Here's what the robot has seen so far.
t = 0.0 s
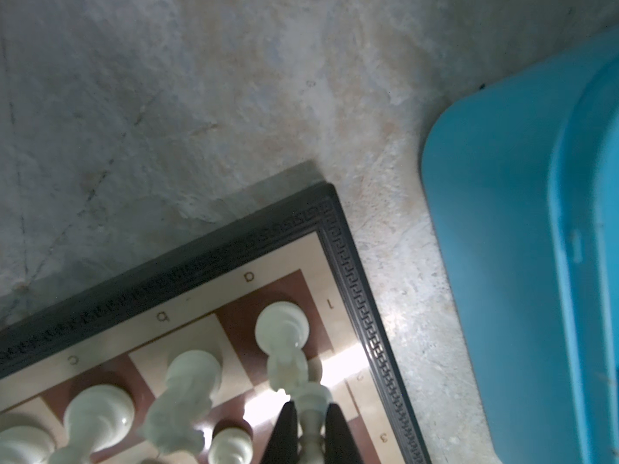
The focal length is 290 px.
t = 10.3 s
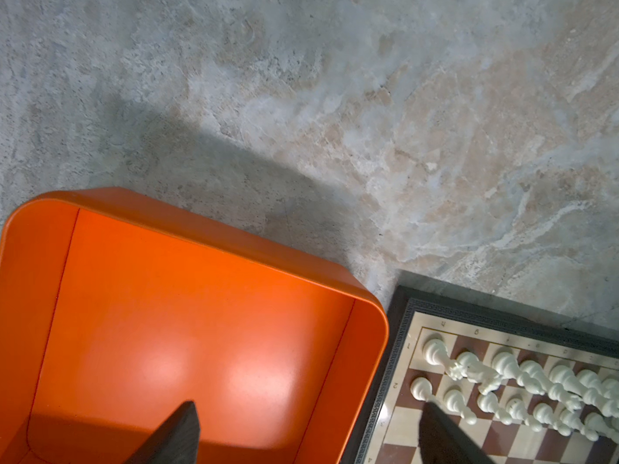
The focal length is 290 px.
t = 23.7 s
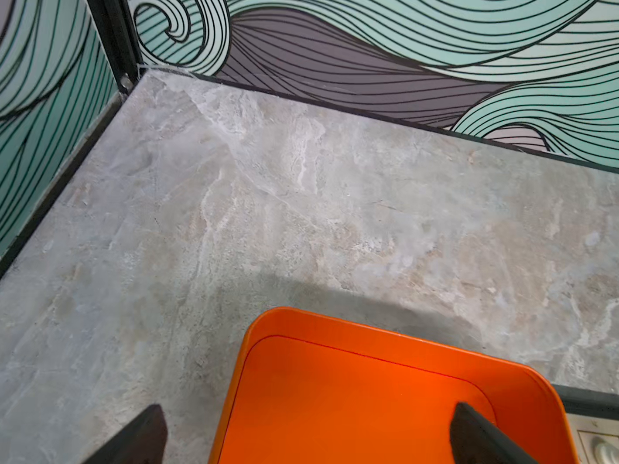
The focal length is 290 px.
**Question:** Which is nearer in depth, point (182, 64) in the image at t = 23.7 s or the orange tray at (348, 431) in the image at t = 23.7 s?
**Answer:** orange tray at (348, 431) in the image at t = 23.7 s

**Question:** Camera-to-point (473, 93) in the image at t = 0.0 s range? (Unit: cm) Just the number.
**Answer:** 11.2

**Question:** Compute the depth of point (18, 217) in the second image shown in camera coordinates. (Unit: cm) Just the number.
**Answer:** 12.2

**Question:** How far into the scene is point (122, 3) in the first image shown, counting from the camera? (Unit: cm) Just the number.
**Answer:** 9.0

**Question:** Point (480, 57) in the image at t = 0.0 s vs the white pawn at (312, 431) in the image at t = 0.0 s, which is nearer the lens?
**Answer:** white pawn at (312, 431) in the image at t = 0.0 s

